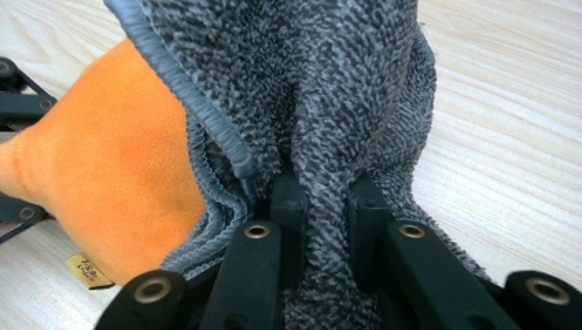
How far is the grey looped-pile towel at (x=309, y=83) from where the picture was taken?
3.0 inches or so.
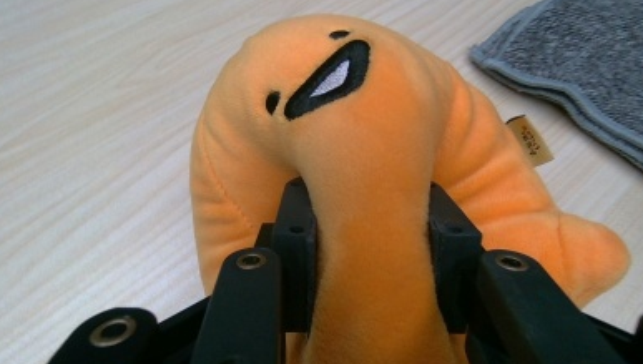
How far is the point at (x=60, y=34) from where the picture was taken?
10.2 inches or so.
